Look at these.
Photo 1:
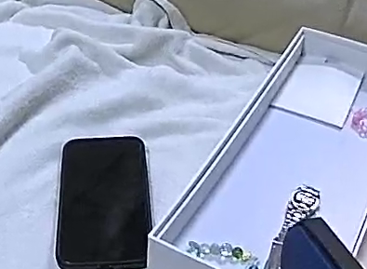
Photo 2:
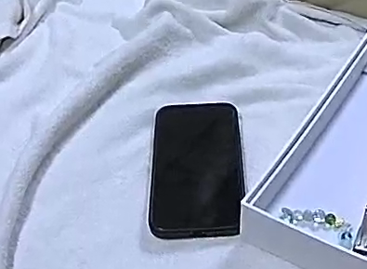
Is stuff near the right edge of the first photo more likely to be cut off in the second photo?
Yes
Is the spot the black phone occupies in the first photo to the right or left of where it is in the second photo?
Left
